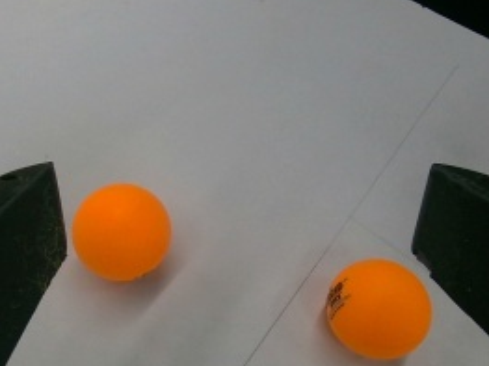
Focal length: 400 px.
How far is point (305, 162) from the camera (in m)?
0.231
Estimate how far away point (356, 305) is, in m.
0.152
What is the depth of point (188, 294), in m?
0.178
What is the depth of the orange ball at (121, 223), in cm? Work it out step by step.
True size ~ 3.7 cm
Opposite edges: (121, 184), (121, 279)
Apparent size = 279 - 184 = 95 px
Distance from the camera = focal length * true size / apparent size = 400 * 3.7 / 95 = 15.6 cm
